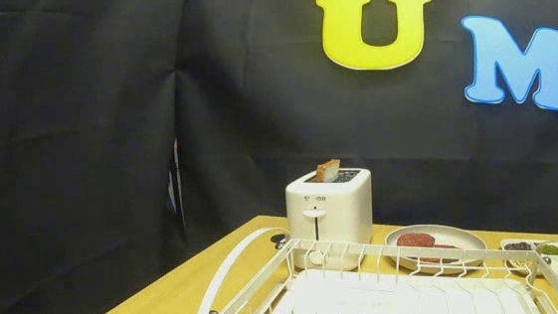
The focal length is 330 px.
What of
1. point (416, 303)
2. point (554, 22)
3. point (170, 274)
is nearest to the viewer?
point (416, 303)

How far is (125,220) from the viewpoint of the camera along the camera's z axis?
82.0 cm

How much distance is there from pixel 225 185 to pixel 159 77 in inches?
17.02

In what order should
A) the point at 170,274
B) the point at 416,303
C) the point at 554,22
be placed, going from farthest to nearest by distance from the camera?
the point at 554,22
the point at 170,274
the point at 416,303

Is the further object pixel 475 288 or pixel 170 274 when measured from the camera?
pixel 170 274

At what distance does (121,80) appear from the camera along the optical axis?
0.792 m

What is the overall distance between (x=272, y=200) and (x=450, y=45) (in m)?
0.710

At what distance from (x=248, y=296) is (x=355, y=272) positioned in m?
0.233

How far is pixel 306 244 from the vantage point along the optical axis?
0.493 meters

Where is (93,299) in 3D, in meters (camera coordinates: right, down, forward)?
(-0.527, 0.374, 0.684)

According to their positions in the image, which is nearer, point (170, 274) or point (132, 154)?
point (170, 274)

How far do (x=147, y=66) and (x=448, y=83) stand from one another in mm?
828

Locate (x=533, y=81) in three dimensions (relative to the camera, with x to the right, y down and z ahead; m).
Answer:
(0.664, -0.288, 0.683)

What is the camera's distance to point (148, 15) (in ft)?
2.683

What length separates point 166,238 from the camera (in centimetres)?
95.5

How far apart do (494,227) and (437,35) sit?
2.115 ft

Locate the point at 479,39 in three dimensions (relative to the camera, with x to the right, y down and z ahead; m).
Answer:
(0.512, -0.414, 0.733)

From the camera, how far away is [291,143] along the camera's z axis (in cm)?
90.5

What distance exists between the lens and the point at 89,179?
0.726m

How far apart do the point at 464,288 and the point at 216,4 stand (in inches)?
43.40

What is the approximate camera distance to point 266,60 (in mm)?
917

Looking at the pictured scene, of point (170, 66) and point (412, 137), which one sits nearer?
point (412, 137)

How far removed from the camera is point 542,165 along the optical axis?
0.680 metres
